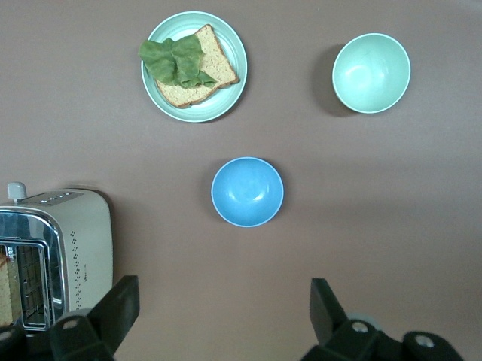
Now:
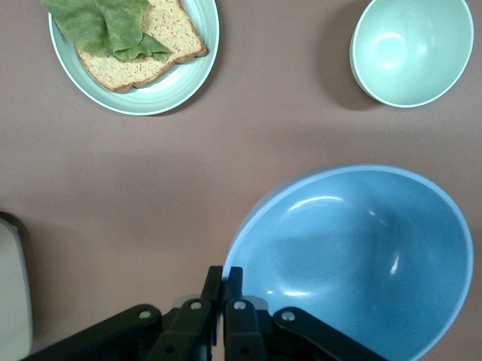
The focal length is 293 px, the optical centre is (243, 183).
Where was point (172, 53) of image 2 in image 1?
[217, 82]
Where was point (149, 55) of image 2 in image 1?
[202, 83]
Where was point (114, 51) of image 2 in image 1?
[181, 82]
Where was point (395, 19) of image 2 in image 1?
[362, 57]
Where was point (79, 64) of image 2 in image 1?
[156, 90]
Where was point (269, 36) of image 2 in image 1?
[279, 69]
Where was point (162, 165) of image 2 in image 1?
[207, 156]
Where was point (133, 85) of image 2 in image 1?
[191, 103]
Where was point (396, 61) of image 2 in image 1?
[365, 83]
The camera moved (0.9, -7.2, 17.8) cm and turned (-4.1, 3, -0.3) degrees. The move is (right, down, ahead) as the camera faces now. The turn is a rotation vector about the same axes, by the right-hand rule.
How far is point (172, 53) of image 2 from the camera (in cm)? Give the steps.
Match in image 1: (217, 82)
Lens distortion: small
With the camera's turn undone = (217, 82) rotated by (4.1, -3, 0.3) degrees = (201, 57)
Disparity in x = 201 - 172 = 29 px
Pixels from centre = 201 - 243 = -42 px
Depth = (focal length * move right - pixels from centre * move ahead) / disparity = (293 * 0.9 - (-42) * 17.8) / 29 = (263.7 - (-747.6)) / 29 = 1011.3 / 29 = 34.9 cm
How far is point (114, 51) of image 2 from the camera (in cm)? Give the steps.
Match in image 1: (181, 82)
Lens distortion: small
With the camera's turn undone = (181, 82) rotated by (4.1, -3, 0.3) degrees = (163, 56)
Disparity in x = 163 - 114 = 49 px
Pixels from centre = 163 - 243 = -80 px
Depth = (focal length * move right - pixels from centre * move ahead) / disparity = (293 * 0.9 - (-80) * 17.8) / 49 = (263.7 - (-1424)) / 49 = 1687.7 / 49 = 34.4 cm
